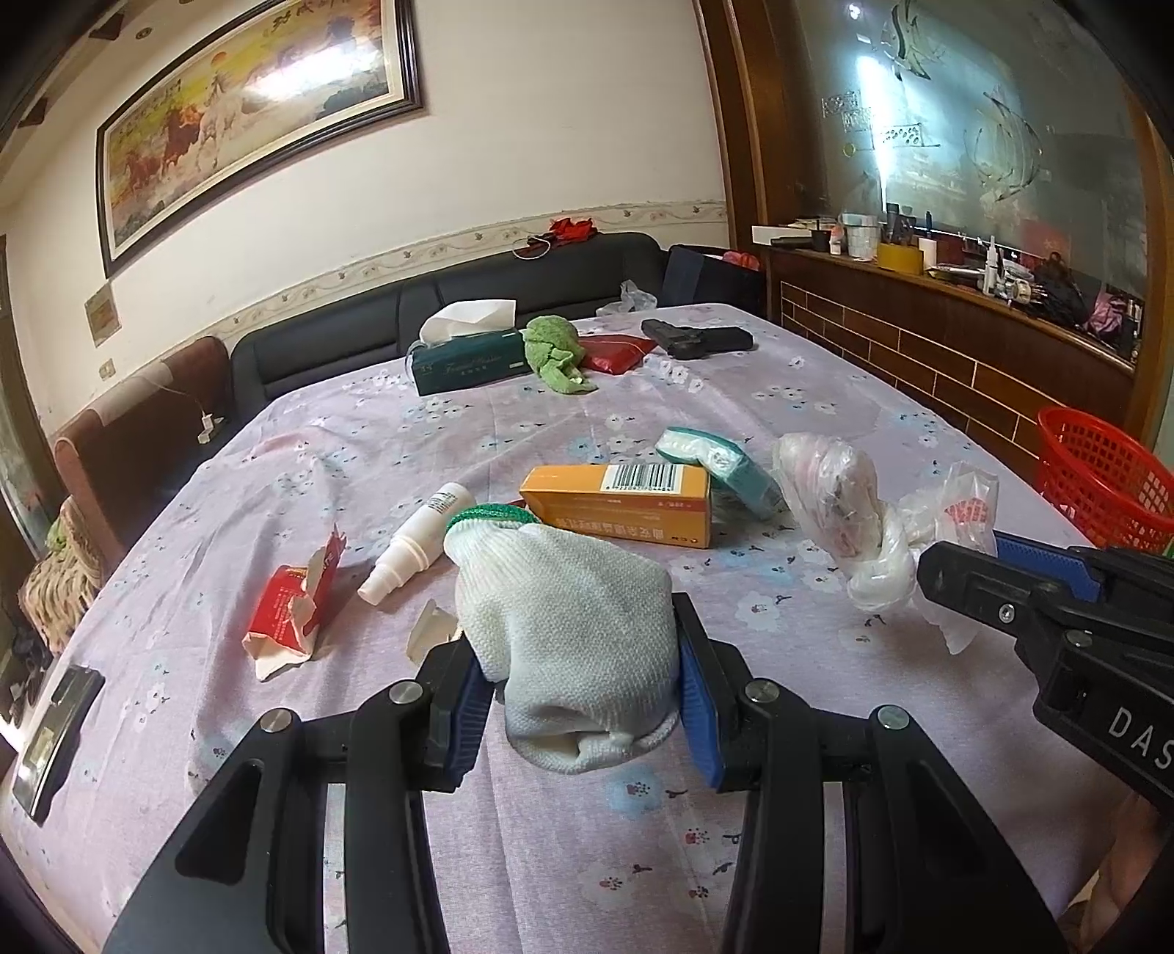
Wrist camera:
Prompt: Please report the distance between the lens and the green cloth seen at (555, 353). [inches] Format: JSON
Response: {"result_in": 19.7}

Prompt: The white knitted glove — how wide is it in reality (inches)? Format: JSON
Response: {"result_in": 1.7}

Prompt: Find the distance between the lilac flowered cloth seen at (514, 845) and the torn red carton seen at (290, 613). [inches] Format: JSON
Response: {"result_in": 6.2}

